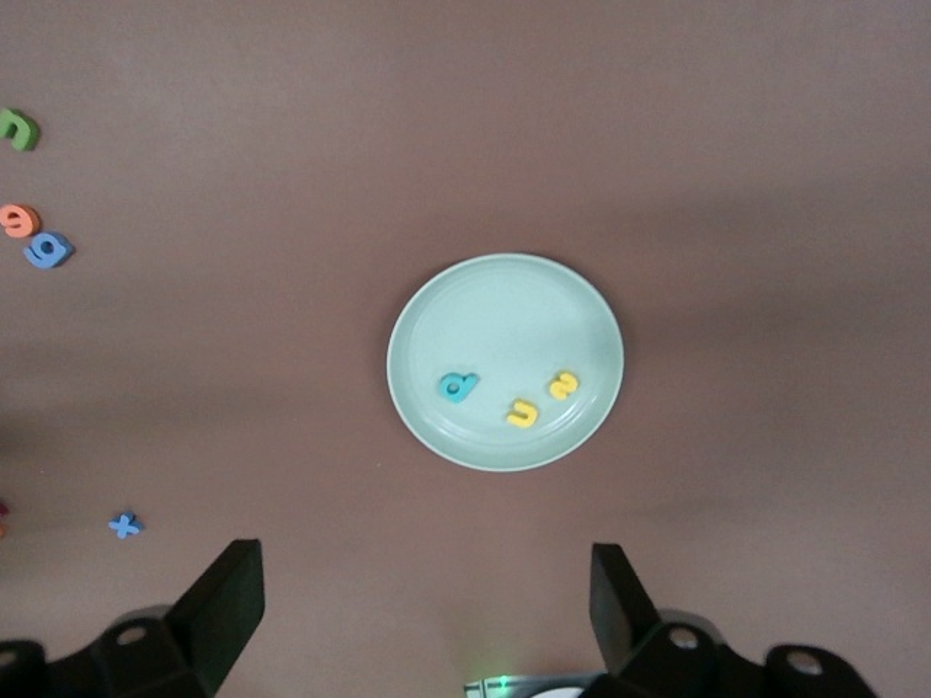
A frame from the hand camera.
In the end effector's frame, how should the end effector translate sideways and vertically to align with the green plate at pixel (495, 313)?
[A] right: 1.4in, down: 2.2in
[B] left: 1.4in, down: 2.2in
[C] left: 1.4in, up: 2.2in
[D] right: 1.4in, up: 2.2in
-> D
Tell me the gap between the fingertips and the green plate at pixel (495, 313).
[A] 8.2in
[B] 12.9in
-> B
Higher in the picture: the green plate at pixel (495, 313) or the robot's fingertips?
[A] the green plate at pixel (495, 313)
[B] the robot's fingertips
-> A
